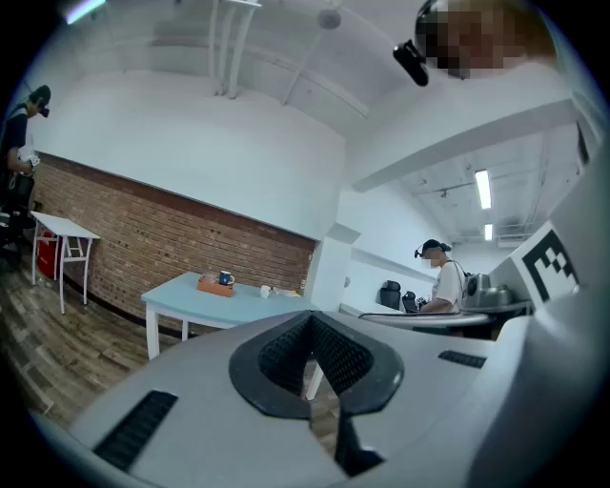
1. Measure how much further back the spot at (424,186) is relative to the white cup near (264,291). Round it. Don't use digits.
one hundred nine centimetres
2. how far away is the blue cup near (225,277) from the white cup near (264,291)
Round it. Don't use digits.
thirty-four centimetres
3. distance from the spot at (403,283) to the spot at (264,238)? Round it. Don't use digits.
two hundred eighty-one centimetres
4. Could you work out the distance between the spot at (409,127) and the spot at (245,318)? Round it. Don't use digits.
two hundred four centimetres
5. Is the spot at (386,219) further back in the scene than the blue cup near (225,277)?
yes
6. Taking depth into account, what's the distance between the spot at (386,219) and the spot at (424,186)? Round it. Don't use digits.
one hundred eighteen centimetres
